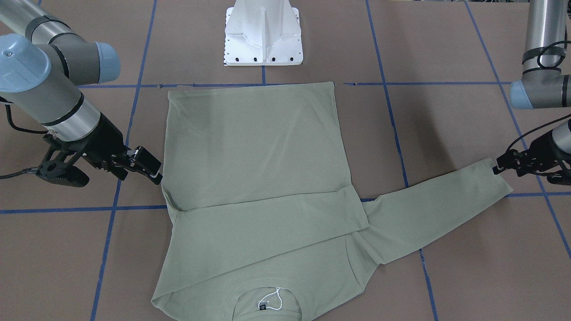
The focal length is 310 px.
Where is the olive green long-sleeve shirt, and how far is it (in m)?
(255, 190), 0.842 m
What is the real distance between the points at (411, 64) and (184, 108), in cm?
77.4
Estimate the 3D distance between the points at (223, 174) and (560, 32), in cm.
89.7
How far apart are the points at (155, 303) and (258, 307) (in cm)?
23.4
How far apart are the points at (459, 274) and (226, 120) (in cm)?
76.2
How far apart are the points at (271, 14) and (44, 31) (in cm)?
58.2
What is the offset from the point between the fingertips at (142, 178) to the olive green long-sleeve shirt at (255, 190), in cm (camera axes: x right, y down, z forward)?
22.0, 4.3, 19.4
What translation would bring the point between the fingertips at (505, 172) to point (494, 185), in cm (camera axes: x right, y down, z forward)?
-1.6, 3.8, 2.2
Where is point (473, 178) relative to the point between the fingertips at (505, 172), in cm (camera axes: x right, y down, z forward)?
-7.5, 1.8, 2.8
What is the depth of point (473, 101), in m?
1.014
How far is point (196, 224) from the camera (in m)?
0.795
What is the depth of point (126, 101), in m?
0.953
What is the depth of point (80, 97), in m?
0.471
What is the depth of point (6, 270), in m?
0.734
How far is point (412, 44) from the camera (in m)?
1.108
